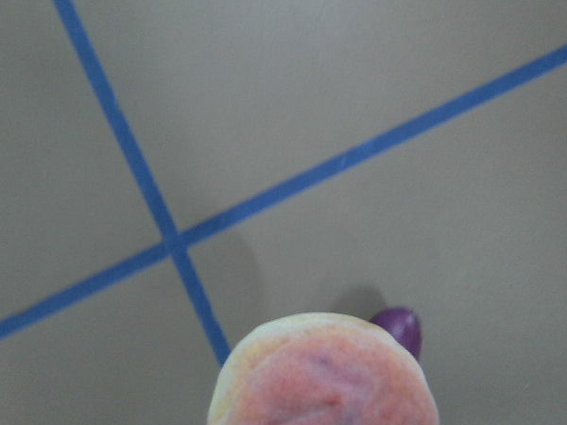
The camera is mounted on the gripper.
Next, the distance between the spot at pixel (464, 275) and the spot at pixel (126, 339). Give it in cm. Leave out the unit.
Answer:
19.8
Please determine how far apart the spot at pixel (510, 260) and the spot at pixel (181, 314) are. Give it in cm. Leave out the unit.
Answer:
19.3
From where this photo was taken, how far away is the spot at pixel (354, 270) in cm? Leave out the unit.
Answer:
25.2
